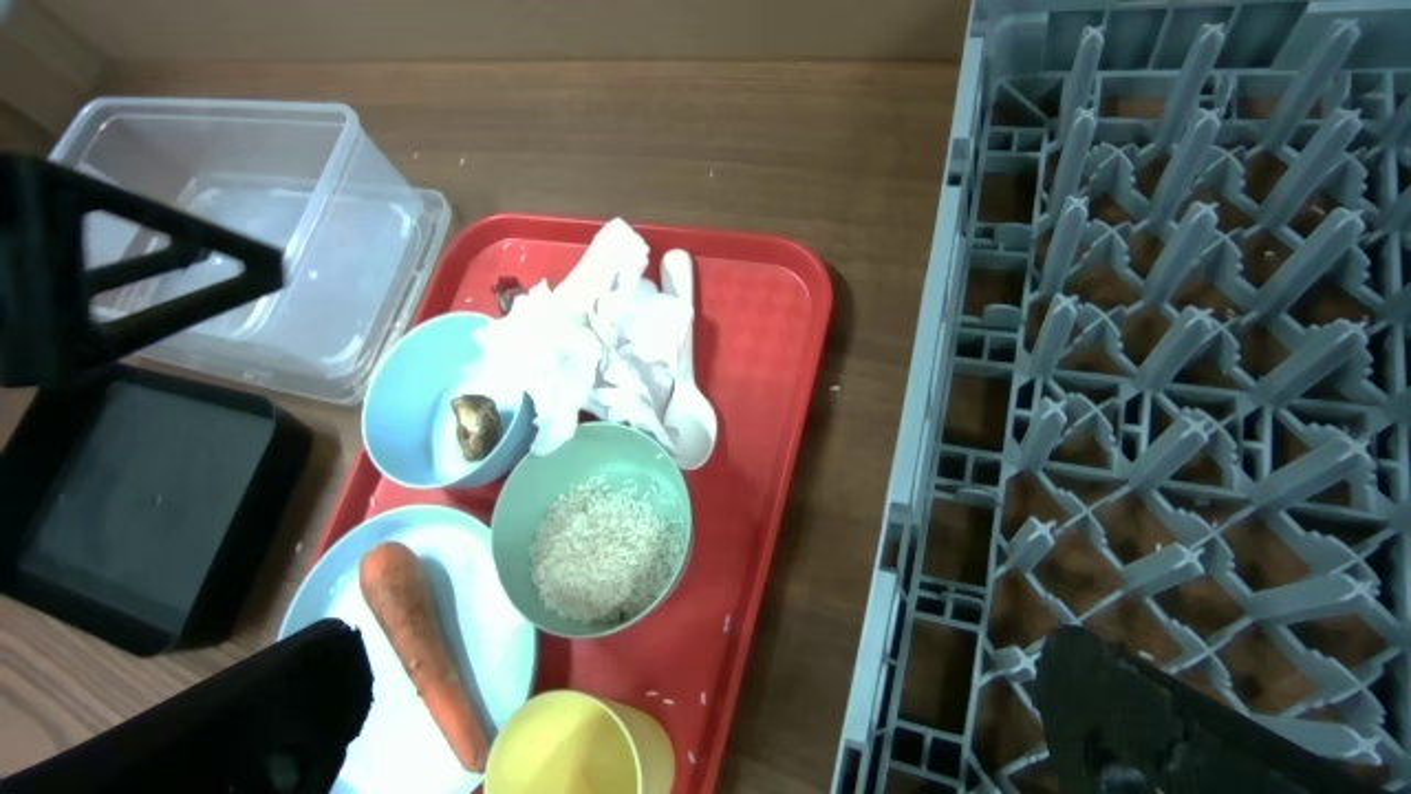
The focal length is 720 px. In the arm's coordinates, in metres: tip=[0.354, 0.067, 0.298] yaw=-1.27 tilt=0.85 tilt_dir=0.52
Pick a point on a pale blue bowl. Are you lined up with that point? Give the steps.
Pale blue bowl: at (428, 373)
Where the gripper would land if it went straight down: (845, 682)
Error right in the image ~ -0.261 m
Error up in the image ~ 0.193 m
Image right, in the arm's axes = (cos(yaw), sin(yaw)) = (cos(-1.27), sin(-1.27)) = (0.296, -0.955)
Image up, in the arm's axes = (-sin(yaw), cos(yaw)) = (0.955, 0.296)
Move = error right * image right + error up * image up = -0.261 * (0.296, -0.955) + 0.193 * (0.955, 0.296) = (0.107, 0.306) m
New position = tip + move = (0.354, 0.067) + (0.107, 0.306) = (0.461, 0.373) m
Distance to move = sqrt(0.107**2 + 0.306**2) = 0.324 m
Lined up (within 0.02 m)? 0.324 >= 0.02, so no
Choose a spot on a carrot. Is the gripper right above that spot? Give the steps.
Carrot: at (393, 583)
Where the gripper would land if it went straight down: (845, 682)
Error right in the image ~ -0.259 m
Error up in the image ~ 0.054 m
Image right, in the arm's axes = (cos(yaw), sin(yaw)) = (cos(-1.27), sin(-1.27)) = (0.296, -0.955)
Image up, in the arm's axes = (-sin(yaw), cos(yaw)) = (0.955, 0.296)
Move = error right * image right + error up * image up = -0.259 * (0.296, -0.955) + 0.054 * (0.955, 0.296) = (-0.025, 0.263) m
New position = tip + move = (0.354, 0.067) + (-0.025, 0.263) = (0.329, 0.330) m
Distance to move = sqrt((-0.025)**2 + 0.263**2) = 0.264 m
Lined up (within 0.02 m)? 0.264 >= 0.02, so no
